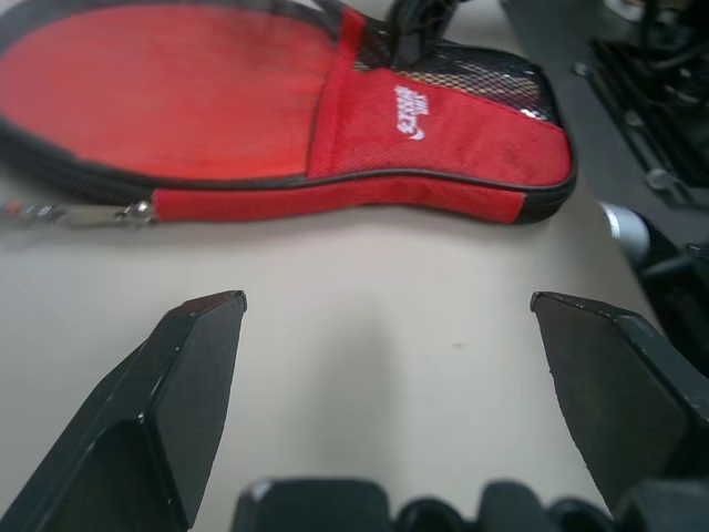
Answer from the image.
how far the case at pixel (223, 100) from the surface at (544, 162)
5.9 inches
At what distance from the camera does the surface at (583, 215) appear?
8.3 inches
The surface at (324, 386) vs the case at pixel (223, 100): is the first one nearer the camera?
Yes
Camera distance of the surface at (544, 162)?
7.7 inches
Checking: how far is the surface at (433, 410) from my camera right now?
5.7 inches
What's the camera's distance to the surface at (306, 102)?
8.1 inches
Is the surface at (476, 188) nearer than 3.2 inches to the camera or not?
No
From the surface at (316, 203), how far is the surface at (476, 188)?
2.6 inches
